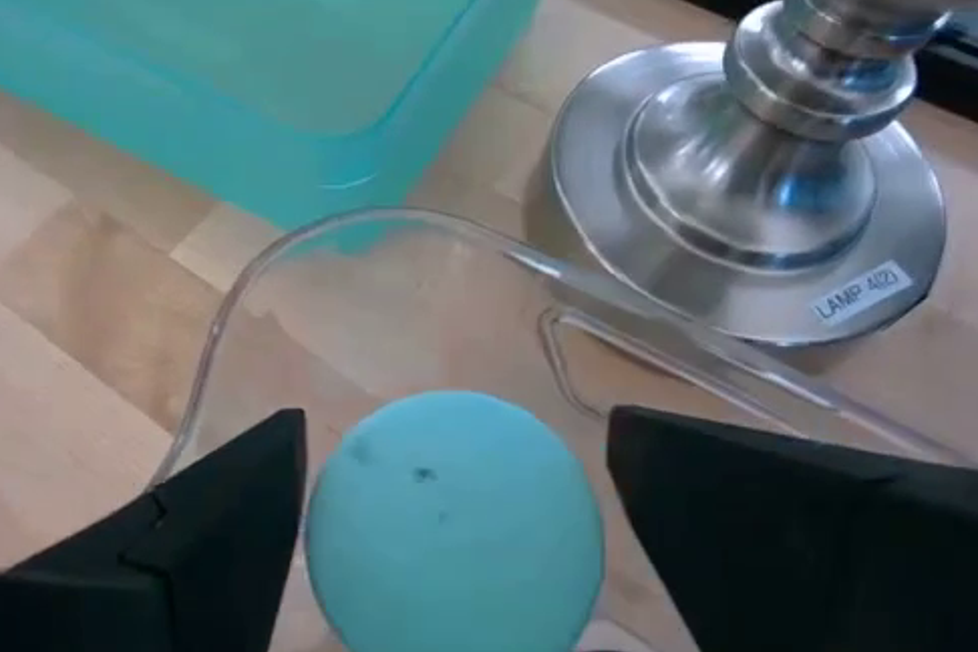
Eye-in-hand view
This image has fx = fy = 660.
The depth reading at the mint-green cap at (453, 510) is 92 mm.
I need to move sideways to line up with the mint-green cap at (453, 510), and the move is 3 mm to the left.
